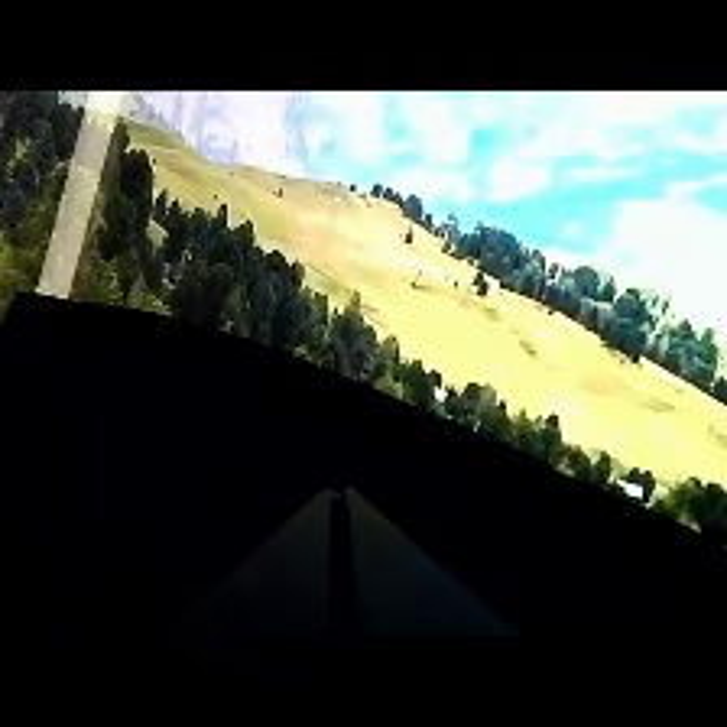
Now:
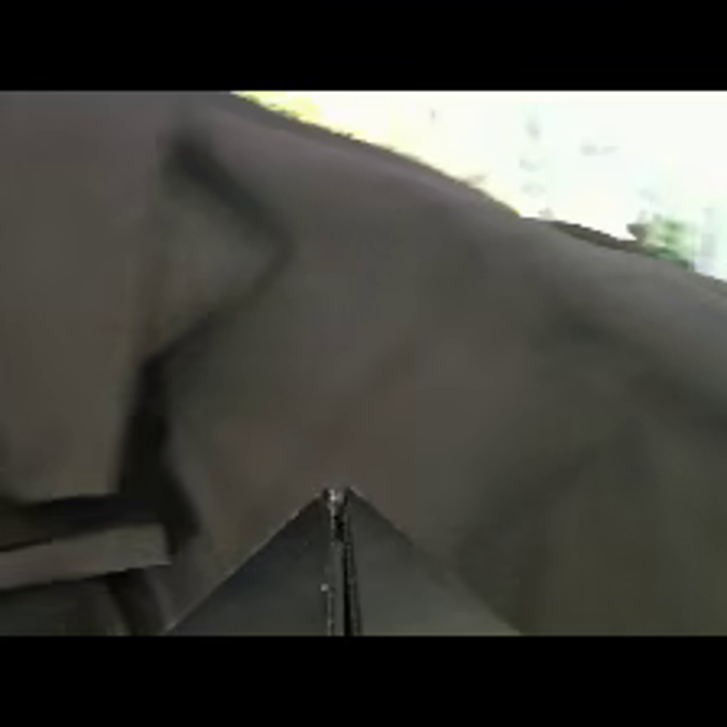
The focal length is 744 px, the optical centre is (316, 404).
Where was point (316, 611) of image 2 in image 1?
on the gripper
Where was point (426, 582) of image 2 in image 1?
on the gripper
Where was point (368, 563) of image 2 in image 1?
on the gripper
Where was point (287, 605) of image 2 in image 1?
on the gripper
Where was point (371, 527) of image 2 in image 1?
on the gripper
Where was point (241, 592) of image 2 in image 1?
on the gripper
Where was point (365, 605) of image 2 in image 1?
on the gripper
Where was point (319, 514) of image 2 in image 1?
on the gripper
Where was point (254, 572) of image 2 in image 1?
on the gripper
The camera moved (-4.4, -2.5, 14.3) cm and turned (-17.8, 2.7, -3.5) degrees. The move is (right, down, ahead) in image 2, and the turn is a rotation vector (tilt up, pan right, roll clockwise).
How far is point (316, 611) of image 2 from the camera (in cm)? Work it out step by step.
Match in image 1: it moves with the camera, so can't triangulate
Depth by eye ≈ 11.7 cm
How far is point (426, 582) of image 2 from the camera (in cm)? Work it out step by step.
Match in image 1: it moves with the camera, so can't triangulate
Depth by eye ≈ 11.8 cm
